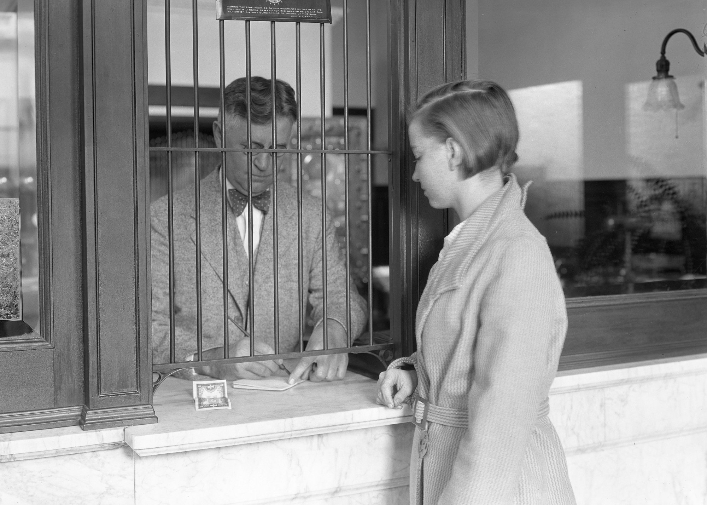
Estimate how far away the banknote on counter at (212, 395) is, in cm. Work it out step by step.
Endpoints: (193, 395), (228, 395)
True span: about 8.2 cm
Span in pixels = 228 - 193 = 35 px
Focal length: about 720 px
Depth = focal length * true span / span in pixels = 720 * 8.2 / 35 = 168.7 cm
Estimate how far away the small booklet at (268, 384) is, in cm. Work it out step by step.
Endpoints: (232, 381), (304, 381)
True span: about 19.0 cm
Span in pixels = 304 - 232 = 72 px
Depth = focal length * true span / span in pixels = 720 * 19.0 / 72 = 190.0 cm
